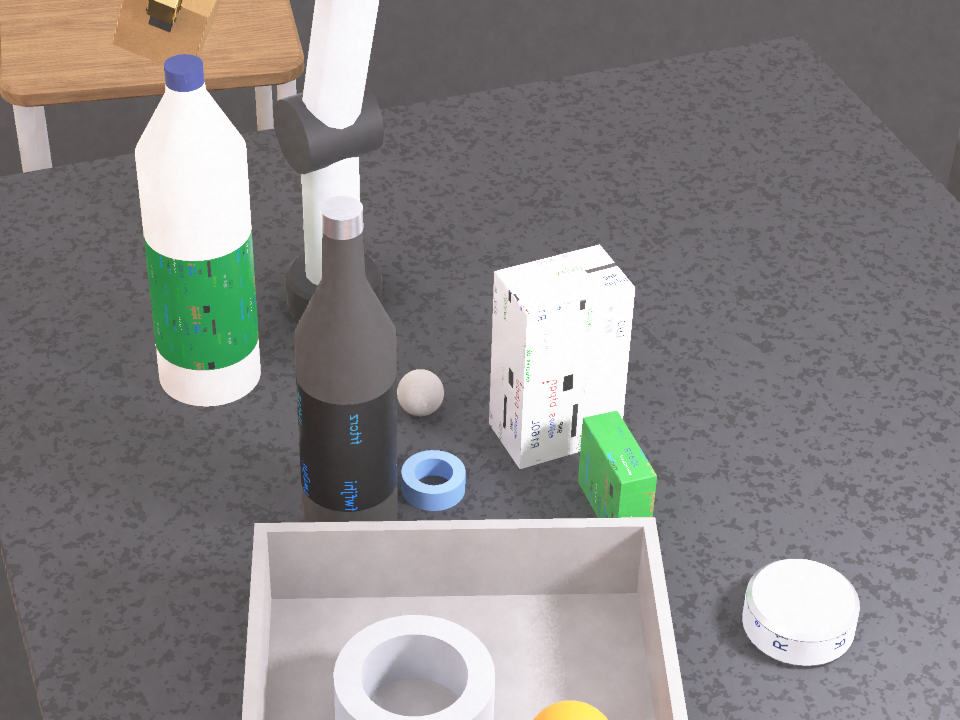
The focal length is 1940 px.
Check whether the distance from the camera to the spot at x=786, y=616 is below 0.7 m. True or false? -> false
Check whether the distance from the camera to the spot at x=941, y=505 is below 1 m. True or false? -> false
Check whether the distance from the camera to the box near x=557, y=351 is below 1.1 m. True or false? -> false
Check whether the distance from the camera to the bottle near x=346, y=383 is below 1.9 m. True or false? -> true
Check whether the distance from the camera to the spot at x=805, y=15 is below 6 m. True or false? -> true
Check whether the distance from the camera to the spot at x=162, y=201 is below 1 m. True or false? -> false
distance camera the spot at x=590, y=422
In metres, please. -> about 1.54 m
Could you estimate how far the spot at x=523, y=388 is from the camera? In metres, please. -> about 1.55 m
